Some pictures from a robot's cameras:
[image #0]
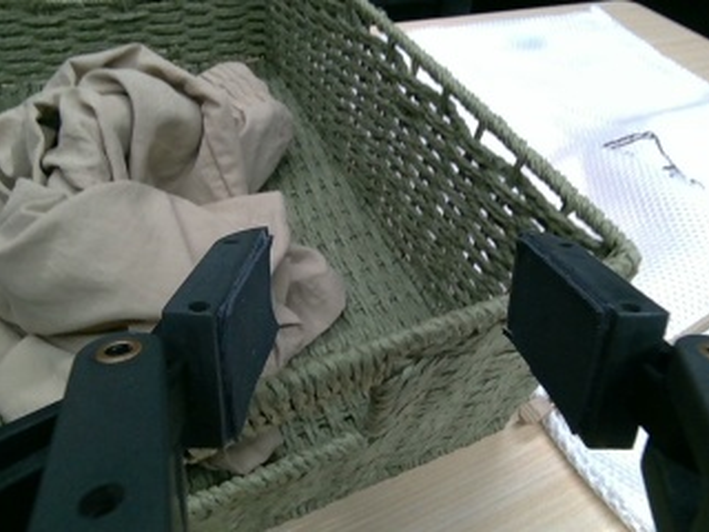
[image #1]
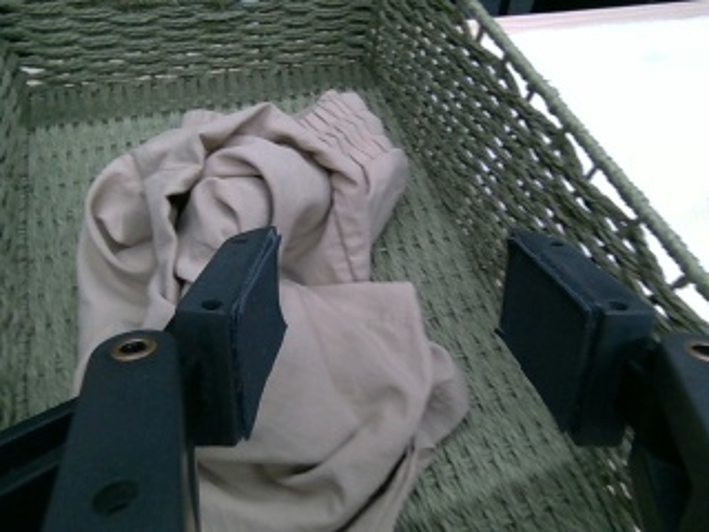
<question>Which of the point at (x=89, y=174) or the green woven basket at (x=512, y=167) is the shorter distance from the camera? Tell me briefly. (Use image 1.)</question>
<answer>The green woven basket at (x=512, y=167) is in front.</answer>
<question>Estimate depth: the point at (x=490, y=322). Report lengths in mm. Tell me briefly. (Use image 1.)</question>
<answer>274mm, roughly.</answer>
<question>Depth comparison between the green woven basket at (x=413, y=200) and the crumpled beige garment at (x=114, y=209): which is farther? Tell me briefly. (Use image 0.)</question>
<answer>The green woven basket, by depth.</answer>
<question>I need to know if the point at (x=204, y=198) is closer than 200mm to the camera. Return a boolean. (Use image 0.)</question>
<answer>false</answer>
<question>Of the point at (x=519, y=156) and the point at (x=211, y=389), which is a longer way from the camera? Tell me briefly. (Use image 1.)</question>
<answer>The point at (x=519, y=156) sits farther back.</answer>
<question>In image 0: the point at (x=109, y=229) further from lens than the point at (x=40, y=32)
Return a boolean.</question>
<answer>false</answer>
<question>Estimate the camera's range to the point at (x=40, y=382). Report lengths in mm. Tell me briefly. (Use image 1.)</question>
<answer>Roughly 231mm from the viewpoint.</answer>
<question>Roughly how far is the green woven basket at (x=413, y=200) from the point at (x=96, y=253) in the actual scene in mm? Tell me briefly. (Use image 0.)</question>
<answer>Around 155mm.</answer>
